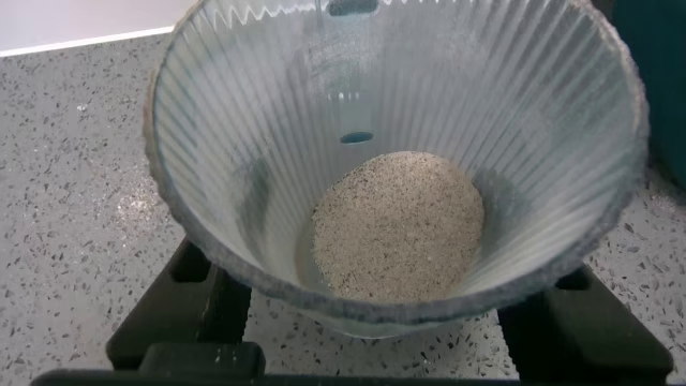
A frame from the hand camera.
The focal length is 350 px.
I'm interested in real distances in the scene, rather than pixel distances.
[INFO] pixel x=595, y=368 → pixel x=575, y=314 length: 1 cm
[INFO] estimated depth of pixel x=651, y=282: 15 cm
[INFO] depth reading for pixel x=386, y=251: 15 cm
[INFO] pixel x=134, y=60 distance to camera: 23 cm
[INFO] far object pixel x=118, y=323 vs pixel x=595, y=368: pixel x=118, y=323
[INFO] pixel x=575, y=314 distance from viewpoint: 7 cm
